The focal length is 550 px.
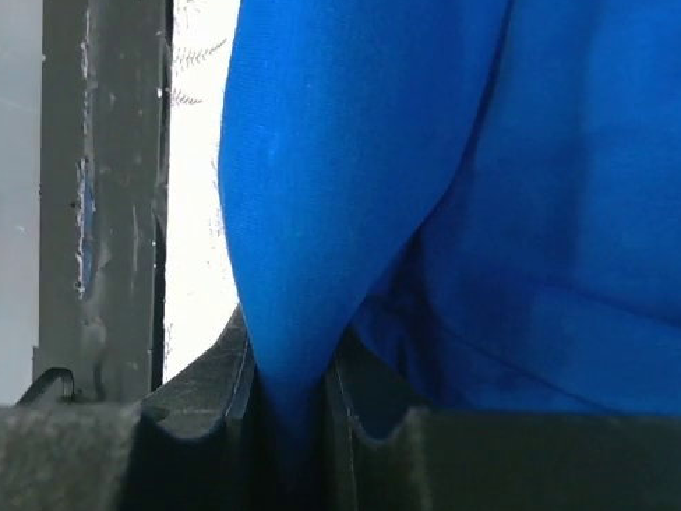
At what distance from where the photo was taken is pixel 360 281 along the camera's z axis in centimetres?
10.5

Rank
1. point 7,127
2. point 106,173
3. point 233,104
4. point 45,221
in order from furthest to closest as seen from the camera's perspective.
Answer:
point 7,127
point 45,221
point 106,173
point 233,104

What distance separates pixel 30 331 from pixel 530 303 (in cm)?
32.3

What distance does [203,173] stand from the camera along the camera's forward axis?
0.744 ft

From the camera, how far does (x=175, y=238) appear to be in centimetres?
24.2

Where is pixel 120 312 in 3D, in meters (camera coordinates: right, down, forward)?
(-0.115, 0.029, 0.278)

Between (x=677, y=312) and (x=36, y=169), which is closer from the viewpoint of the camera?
(x=677, y=312)

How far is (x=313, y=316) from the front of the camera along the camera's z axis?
9.9 centimetres

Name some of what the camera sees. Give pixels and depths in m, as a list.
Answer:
- t-shirt [480, 112]: 0.149 m

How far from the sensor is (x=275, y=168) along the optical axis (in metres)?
0.097

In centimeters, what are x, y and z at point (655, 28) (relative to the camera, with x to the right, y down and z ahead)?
(7.1, -5.1, 12.7)

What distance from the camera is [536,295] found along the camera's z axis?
14.6cm

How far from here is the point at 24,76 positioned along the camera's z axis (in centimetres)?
32.9

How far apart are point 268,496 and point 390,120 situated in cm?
7.3

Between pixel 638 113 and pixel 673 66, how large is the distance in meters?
0.012

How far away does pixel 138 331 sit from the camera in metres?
0.270

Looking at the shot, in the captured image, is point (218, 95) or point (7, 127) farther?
point (7, 127)

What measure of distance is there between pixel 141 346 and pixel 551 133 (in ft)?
0.698
